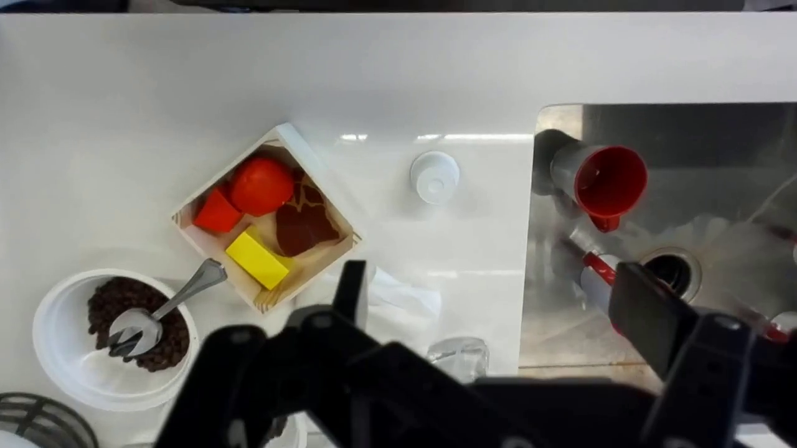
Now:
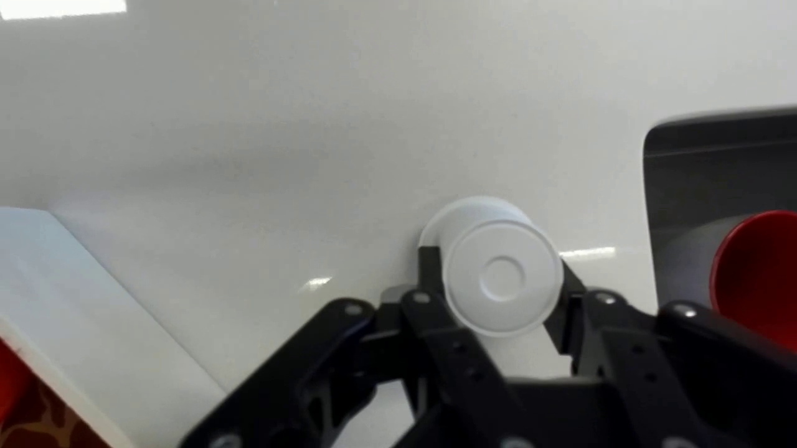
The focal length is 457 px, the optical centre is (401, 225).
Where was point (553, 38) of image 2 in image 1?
[507, 62]
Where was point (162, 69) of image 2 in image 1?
[336, 65]
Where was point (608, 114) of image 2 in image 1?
[527, 99]
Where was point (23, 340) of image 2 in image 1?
[313, 174]
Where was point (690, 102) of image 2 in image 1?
[565, 97]
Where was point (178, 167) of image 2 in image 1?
[340, 108]
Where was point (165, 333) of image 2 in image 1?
[333, 175]
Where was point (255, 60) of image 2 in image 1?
[375, 64]
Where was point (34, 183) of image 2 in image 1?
[284, 110]
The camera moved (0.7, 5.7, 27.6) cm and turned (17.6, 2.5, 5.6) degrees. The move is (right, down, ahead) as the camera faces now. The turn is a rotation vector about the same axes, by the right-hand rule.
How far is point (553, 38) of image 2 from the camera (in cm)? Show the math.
Same point in image 1: (507, 62)
Lens distortion: small
Without the rotation = (507, 62) rotated by (-17.6, -2.5, -5.6) degrees = (472, 202)
Shift in y = 202 - 38 = 164 px
Pixels from centre = 202 - 225 = -23 px
Depth = (focal length * move down - pixels from centre * move ahead) / shift = (457 * 5.7 - (-23) * 27.6) / 164 = (2604.9 - (-634.8)) / 164 = 3239.7 / 164 = 19.8 cm
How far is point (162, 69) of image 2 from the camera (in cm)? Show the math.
Same point in image 1: (336, 65)
Lens distortion: small
Without the rotation = (336, 65) rotated by (-17.6, -2.5, -5.6) degrees = (312, 218)
Shift in x = 312 - 162 = 150 px
Pixels from centre = 312 - 401 = -89 px
Depth = (focal length * move right - pixels from centre * move ahead) / shift = (457 * 0.7 - (-89) * 27.6) / 150 = (319.9 - (-2456.4)) / 150 = 2776.3 / 150 = 18.5 cm
